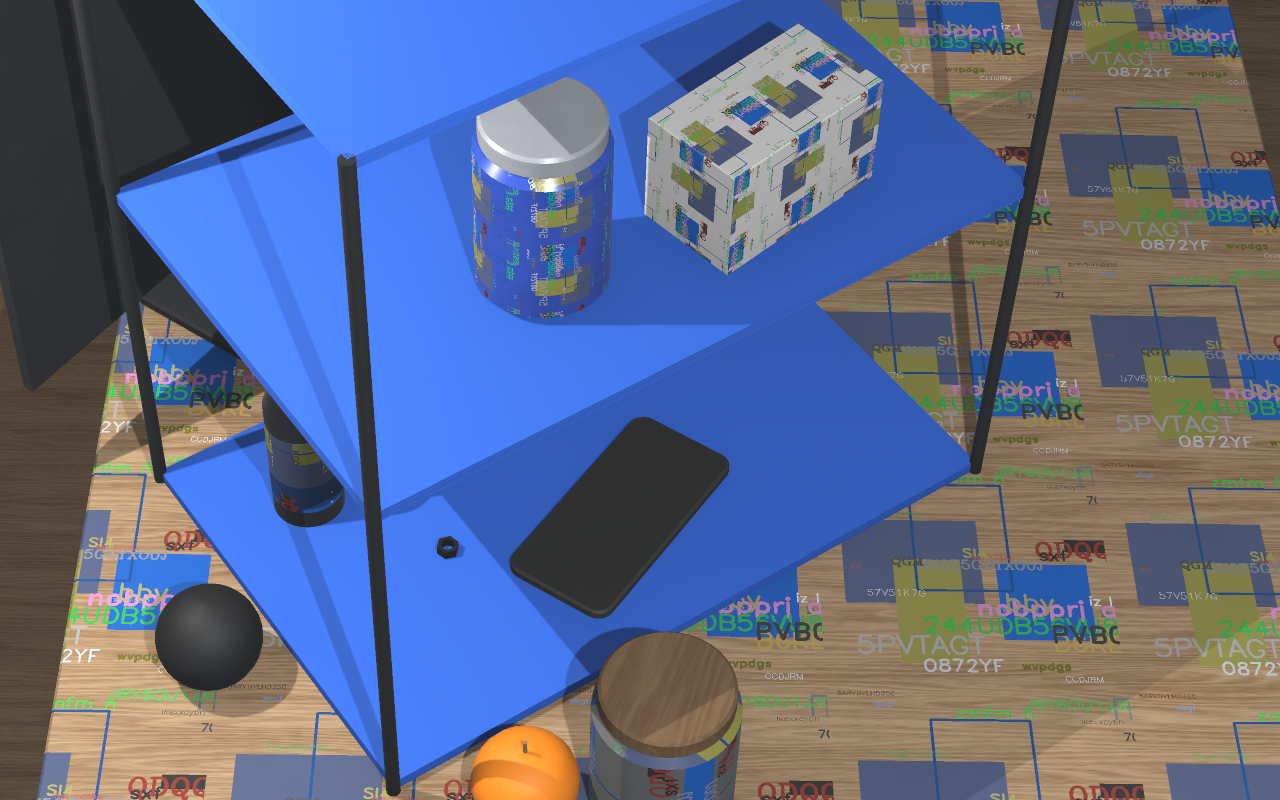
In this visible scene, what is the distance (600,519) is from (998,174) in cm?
35.2

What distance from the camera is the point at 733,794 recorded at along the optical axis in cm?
157.5

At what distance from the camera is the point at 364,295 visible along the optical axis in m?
1.261

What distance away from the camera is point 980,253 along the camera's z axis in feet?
6.276

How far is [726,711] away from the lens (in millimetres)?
1497

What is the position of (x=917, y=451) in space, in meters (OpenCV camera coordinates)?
(0.189, 0.035, 1.772)

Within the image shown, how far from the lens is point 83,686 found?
5.359 feet

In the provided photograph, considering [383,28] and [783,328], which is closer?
[383,28]

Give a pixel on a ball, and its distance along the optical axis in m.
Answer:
(209, 637), 1.588 m

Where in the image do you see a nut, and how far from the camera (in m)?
(447, 542), 1.704 m

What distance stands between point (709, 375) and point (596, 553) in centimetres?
18.3

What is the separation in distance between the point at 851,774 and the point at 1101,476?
0.306 meters

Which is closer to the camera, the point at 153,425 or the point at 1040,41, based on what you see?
the point at 153,425

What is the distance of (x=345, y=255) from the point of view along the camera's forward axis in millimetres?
1239

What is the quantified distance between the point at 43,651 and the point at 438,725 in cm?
105.3

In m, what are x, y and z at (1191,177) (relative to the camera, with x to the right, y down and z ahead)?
(0.419, -0.169, 1.974)

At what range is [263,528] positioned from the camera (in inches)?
67.36

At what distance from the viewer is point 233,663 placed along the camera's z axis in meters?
1.597

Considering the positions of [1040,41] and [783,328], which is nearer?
[783,328]
